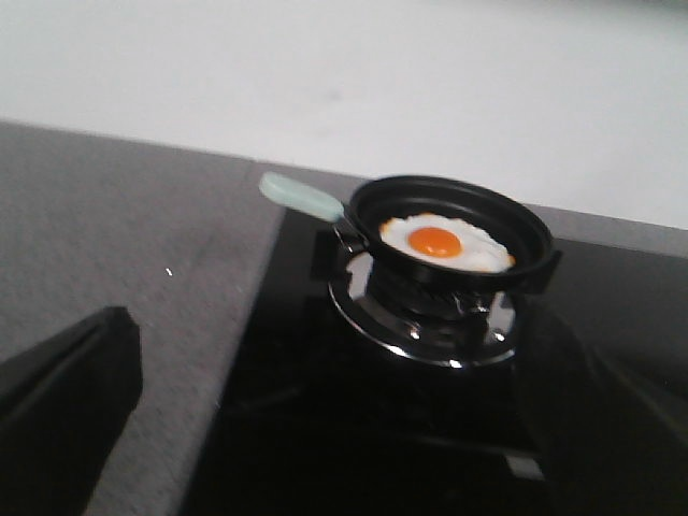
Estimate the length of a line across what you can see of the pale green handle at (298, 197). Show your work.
Physical size ≈ 6.5 cm
Edge pixels: (259, 181), (343, 215)
Size in pixels = sqrt((343 - 259)^2 + (215 - 181)^2) = 91 px
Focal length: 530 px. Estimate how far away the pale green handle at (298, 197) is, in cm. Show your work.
Distance from the camera = focal length * physical size / size in pixels = 530 * 6.5 / 91 = 37.9 cm
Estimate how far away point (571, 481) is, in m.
0.08
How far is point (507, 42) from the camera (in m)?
0.62
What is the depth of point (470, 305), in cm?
39.1
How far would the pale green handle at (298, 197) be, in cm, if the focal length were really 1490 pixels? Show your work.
Distance from the camera = focal length * physical size / size in pixels = 1490 * 6.5 / 91 = 106.4 cm
